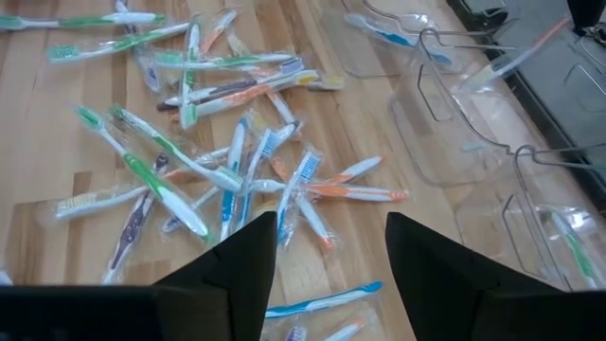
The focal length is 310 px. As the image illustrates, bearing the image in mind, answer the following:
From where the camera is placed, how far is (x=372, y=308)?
11.43 inches

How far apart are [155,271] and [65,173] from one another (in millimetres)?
132

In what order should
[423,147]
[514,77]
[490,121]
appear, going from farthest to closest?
[514,77] → [490,121] → [423,147]

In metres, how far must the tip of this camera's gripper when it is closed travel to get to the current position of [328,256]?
0.208

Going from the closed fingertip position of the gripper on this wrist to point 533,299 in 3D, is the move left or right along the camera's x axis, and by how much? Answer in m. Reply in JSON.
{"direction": "right", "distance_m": 0.024}

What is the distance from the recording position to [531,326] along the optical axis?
0.153 ft

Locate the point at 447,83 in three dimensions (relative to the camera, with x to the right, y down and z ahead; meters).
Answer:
(0.230, -0.141, 0.489)

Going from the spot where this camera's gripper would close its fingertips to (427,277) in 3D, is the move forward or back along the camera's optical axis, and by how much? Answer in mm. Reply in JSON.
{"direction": "back", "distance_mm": 32}

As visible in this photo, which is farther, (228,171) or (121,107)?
(121,107)

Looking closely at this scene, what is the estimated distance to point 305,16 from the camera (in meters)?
0.495

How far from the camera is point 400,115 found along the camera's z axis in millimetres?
429

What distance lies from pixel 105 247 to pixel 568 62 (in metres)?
0.649

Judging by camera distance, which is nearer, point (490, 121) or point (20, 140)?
point (20, 140)

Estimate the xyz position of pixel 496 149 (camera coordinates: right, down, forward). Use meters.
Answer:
(0.276, -0.033, 0.436)

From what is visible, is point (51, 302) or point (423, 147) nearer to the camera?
point (51, 302)

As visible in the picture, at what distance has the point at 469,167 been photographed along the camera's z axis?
40.8 centimetres

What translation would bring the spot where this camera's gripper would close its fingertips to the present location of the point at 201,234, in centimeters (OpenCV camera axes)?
(-10.1, 3.6, 16.2)

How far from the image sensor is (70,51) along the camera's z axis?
33.3cm

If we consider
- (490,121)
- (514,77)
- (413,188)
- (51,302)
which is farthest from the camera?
(514,77)

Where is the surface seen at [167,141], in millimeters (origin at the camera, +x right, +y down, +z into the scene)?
(-133, -30, 300)

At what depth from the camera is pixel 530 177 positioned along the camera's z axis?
1.387ft

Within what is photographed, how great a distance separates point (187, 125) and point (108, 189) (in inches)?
3.79

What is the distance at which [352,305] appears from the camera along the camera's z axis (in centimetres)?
28.8

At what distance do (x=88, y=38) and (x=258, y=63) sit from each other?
21.0cm

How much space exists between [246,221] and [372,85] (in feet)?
0.919

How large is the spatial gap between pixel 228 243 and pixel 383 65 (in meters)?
0.458

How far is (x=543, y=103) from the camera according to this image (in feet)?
1.589
